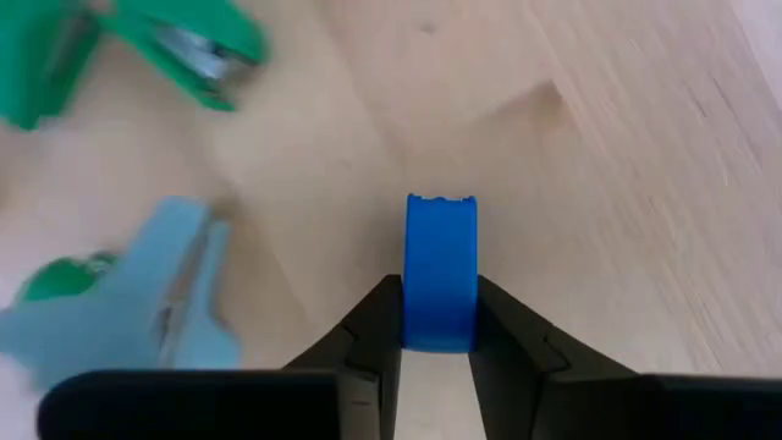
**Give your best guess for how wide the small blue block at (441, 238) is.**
16 millimeters.

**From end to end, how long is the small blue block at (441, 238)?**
34 millimeters.

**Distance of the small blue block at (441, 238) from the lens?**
90 millimeters.

